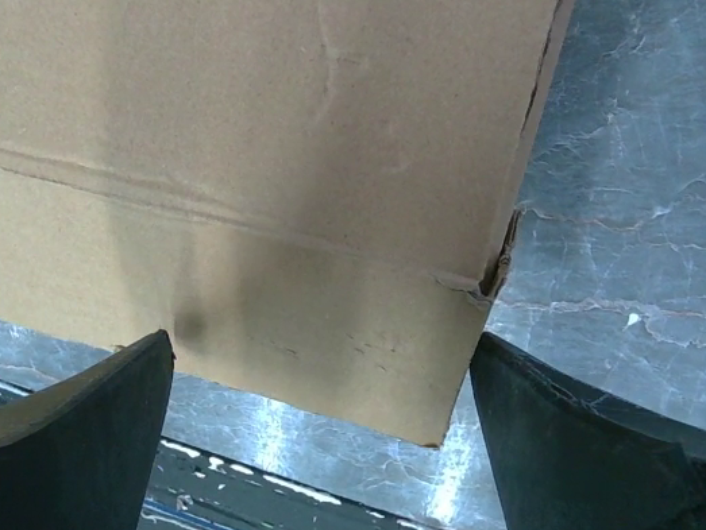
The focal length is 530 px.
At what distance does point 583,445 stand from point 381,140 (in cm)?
6.8

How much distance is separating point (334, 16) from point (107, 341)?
0.371 feet

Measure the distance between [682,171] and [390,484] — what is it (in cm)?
20.3

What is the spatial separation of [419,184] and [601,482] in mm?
64

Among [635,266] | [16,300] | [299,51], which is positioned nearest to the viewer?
[299,51]

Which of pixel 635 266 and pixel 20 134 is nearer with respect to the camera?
pixel 20 134

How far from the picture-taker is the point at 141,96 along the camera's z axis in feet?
0.390

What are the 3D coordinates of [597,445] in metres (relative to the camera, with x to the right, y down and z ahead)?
(0.038, 0.028, 0.082)

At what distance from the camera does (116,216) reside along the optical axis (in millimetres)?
133

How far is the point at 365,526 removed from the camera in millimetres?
300

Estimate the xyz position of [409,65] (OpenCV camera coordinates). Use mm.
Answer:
(11, -39, 105)

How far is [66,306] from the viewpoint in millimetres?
153

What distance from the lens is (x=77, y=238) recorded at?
139 millimetres

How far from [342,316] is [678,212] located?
14.2 centimetres

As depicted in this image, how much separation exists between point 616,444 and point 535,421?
0.029 metres

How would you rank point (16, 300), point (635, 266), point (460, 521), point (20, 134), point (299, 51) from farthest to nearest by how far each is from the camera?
point (460, 521) > point (635, 266) > point (16, 300) > point (20, 134) > point (299, 51)

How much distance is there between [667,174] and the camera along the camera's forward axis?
19.3 cm

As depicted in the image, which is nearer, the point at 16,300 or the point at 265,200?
the point at 265,200

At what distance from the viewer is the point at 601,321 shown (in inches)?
8.65

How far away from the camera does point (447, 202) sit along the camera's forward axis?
0.366ft

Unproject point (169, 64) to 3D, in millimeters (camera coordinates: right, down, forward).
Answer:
(-40, -44, 115)

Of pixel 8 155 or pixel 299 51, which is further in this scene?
pixel 8 155

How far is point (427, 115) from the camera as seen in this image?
0.350 ft
